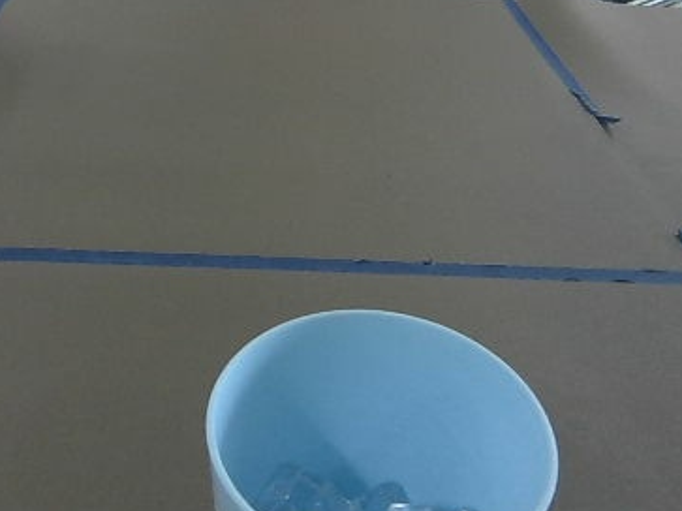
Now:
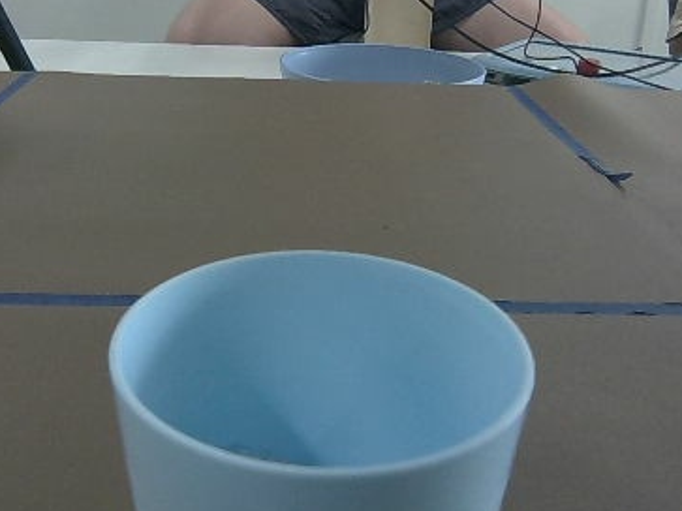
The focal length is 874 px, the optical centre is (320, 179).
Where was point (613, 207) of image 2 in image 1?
[601, 155]
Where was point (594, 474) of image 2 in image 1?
[576, 453]
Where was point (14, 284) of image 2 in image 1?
[47, 238]
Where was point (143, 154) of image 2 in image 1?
[151, 79]
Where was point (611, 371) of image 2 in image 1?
[594, 344]
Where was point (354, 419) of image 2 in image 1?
[390, 447]
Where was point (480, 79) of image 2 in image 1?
out of view
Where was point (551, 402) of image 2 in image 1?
[541, 378]
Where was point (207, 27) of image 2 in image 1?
out of view
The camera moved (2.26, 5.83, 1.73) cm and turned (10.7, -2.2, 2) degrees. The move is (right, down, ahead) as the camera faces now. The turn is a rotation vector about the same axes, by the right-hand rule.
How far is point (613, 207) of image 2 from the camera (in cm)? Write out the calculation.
Match in image 1: (601, 155)
Lens distortion: small
Corrected for the turn = (601, 155) rotated by (-10.7, 2.2, -2) degrees = (644, 309)
Parallax in y = 309 - 207 = 102 px
Pixels from centre = 309 - 179 = 130 px
Depth = (focal length * move down - pixels from centre * move ahead) / parallax = (874 * 5.83 - 130 * 1.73) / 102 = (5095.42 - 224.9) / 102 = 4870.52 / 102 = 47.8 cm
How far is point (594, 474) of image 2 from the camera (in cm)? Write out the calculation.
Match in image 1: (576, 453)
Lens distortion: small
Corrected for the turn = (576, 453) rotated by (-10.7, 2.2, -2) degrees = (649, 640)
Parallax in y = 640 - 474 = 166 px
Pixels from centre = 640 - 179 = 461 px
Depth = (focal length * move down - pixels from centre * move ahead) / parallax = (874 * 5.83 - 461 * 1.73) / 166 = (5095.42 - 797.53) / 166 = 4297.89 / 166 = 25.9 cm
